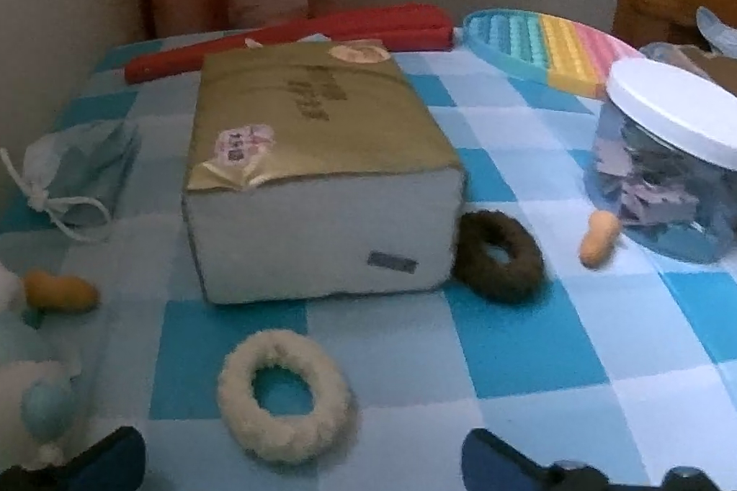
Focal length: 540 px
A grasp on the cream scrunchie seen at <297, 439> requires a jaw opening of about 3.9 cm.
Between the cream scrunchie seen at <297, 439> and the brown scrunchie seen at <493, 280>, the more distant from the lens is the brown scrunchie.
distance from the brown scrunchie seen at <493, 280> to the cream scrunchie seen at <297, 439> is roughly 9.7 cm
